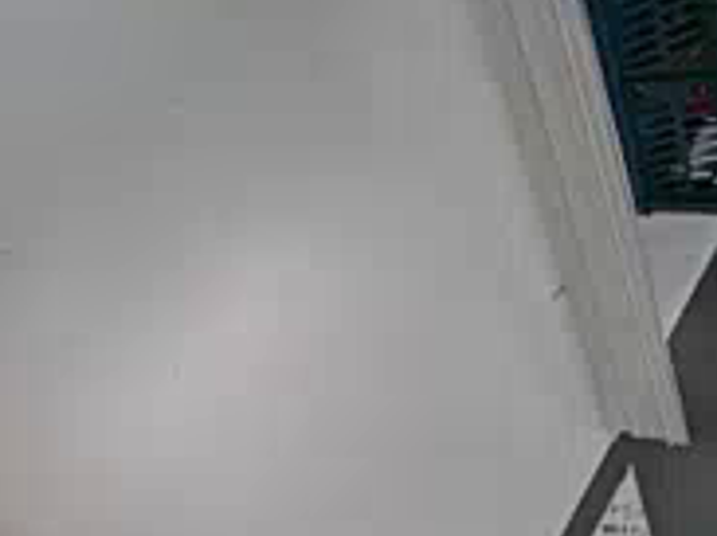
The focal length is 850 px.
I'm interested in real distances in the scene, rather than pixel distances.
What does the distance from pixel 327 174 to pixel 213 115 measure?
0.208 ft

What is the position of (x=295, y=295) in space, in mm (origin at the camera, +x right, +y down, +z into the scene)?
(-26, 11, 335)

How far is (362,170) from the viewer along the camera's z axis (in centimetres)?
36.0

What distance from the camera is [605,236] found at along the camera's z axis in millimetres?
486

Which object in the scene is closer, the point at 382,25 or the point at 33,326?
the point at 33,326

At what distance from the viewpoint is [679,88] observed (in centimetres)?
49.7

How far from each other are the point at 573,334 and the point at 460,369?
0.12m

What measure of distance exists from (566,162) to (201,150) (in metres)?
0.23

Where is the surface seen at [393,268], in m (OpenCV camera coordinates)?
(0.014, 0.000, 0.383)

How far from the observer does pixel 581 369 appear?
0.54 m

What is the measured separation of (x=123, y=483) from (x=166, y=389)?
35mm

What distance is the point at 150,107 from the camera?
27.2 cm

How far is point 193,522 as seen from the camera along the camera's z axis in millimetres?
302

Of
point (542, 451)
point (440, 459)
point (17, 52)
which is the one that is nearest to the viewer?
point (17, 52)

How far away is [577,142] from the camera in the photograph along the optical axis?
454 mm

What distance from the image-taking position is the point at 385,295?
1.245ft

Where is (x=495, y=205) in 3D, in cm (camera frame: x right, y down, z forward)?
(6.6, -3.1, 44.6)

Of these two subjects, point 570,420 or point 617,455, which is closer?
point 570,420

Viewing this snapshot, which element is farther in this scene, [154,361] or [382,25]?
[382,25]

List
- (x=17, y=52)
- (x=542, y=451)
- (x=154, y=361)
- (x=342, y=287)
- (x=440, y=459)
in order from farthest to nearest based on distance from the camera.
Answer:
(x=542, y=451), (x=440, y=459), (x=342, y=287), (x=154, y=361), (x=17, y=52)

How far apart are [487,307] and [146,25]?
0.24 metres

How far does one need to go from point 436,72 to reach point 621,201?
135 mm

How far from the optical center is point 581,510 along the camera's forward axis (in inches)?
96.37
